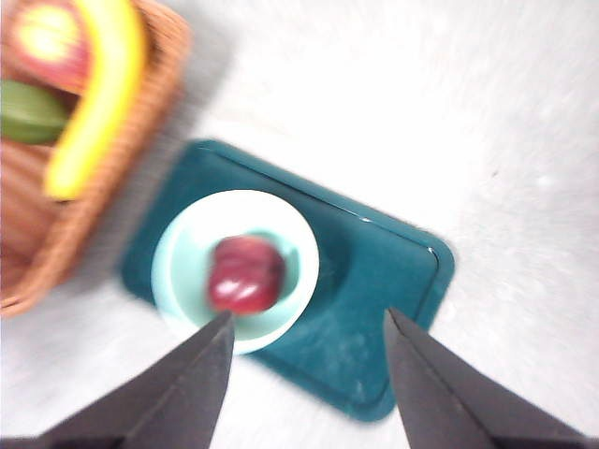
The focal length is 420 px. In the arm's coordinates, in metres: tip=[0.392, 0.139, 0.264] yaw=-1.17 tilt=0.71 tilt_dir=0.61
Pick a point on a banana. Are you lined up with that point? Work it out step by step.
Banana: at (113, 22)
Spot straight below the gripper: (356, 350)
Offset right in the picture ≈ -0.188 m
Offset up in the picture ≈ 0.257 m
Picture right, in the arm's axes = (cos(yaw), sin(yaw)) = (cos(-1.17), sin(-1.17)) = (0.390, -0.921)
Picture up, in the arm's axes = (-sin(yaw), cos(yaw)) = (0.921, 0.390)
Move = offset right × picture right + offset up × picture up = -0.188 × (0.390, -0.921) + 0.257 × (0.921, 0.390) = (0.163, 0.273) m
New position = tip + move = (0.392, 0.139) + (0.163, 0.273) = (0.555, 0.412) m
Distance to move = √(0.163² + 0.273²) = 0.318 m
Lined up (within 0.02 m)? 0.318 ≥ 0.02, so no
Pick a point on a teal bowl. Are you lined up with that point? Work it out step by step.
Teal bowl: at (234, 212)
Spot straight below the gripper: (356, 350)
Offset right in the picture ≈ -0.093 m
Offset up in the picture ≈ 0.104 m
Picture right, in the arm's axes = (cos(yaw), sin(yaw)) = (cos(-1.17), sin(-1.17)) = (0.390, -0.921)
Picture up, in the arm's axes = (-sin(yaw), cos(yaw)) = (0.921, 0.390)
Move = offset right × picture right + offset up × picture up = -0.093 × (0.390, -0.921) + 0.104 × (0.921, 0.390) = (0.060, 0.126) m
New position = tip + move = (0.392, 0.139) + (0.060, 0.126) = (0.452, 0.265) m
Distance to move = √(0.060² + 0.126²) = 0.140 m
Lined up (within 0.02 m)? 0.140 ≥ 0.02, so no
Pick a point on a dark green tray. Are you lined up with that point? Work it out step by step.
Dark green tray: at (381, 262)
Spot straight below the gripper: (356, 350)
Offset right in the picture ≈ 0.024 m
Offset up in the picture ≈ 0.071 m
Picture right, in the arm's axes = (cos(yaw), sin(yaw)) = (cos(-1.17), sin(-1.17)) = (0.390, -0.921)
Picture up, in the arm's axes = (-sin(yaw), cos(yaw)) = (0.921, 0.390)
Move = offset right × picture right + offset up × picture up = 0.024 × (0.390, -0.921) + 0.071 × (0.921, 0.390) = (0.075, 0.006) m
New position = tip + move = (0.392, 0.139) + (0.075, 0.006) = (0.467, 0.145) m
Distance to move = √(0.075² + 0.006²) = 0.075 m
Lined up (within 0.02 m)? 0.075 ≥ 0.02, so no
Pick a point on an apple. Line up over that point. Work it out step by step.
Apple: at (248, 266)
Spot straight below the gripper: (356, 350)
Offset right in the picture ≈ -0.074 m
Offset up in the picture ≈ 0.058 m
Picture right, in the arm's axes = (cos(yaw), sin(yaw)) = (cos(-1.17), sin(-1.17)) = (0.390, -0.921)
Picture up, in the arm's axes = (-sin(yaw), cos(yaw)) = (0.921, 0.390)
Move = offset right × picture right + offset up × picture up = -0.074 × (0.390, -0.921) + 0.058 × (0.921, 0.390) = (0.025, 0.091) m
New position = tip + move = (0.392, 0.139) + (0.025, 0.091) = (0.417, 0.230) m
Distance to move = √(0.025² + 0.091²) = 0.094 m
Lined up to begin with (within 0.02 m)? 0.094 ≥ 0.02, so no
